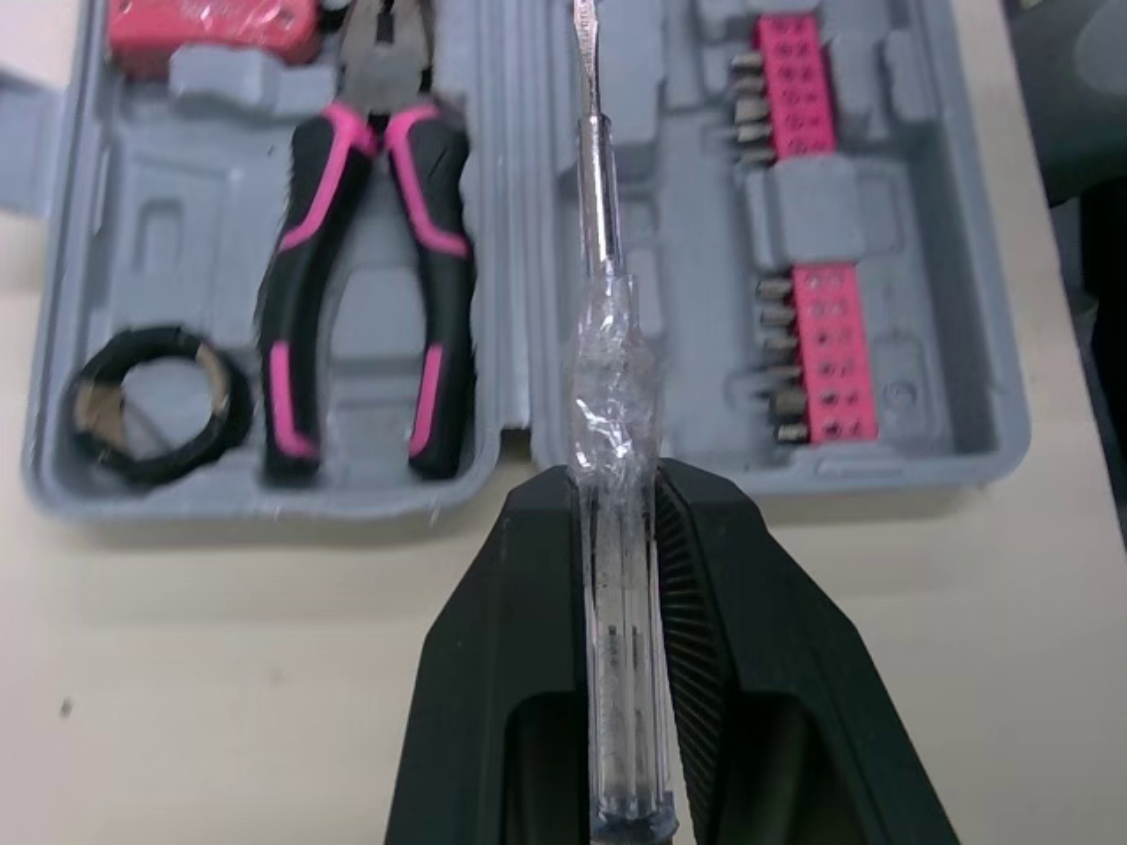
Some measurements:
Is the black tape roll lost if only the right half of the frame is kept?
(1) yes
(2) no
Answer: (1) yes
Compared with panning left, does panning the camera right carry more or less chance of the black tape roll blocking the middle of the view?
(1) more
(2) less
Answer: (2) less
